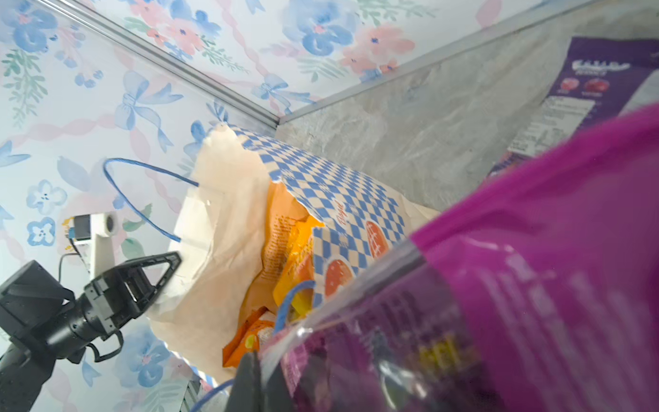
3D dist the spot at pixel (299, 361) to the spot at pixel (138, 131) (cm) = 82.9
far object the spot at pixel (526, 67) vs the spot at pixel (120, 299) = spot at pixel (526, 67)
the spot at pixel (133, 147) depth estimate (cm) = 71.8
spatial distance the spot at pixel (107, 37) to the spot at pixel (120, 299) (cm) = 65.8
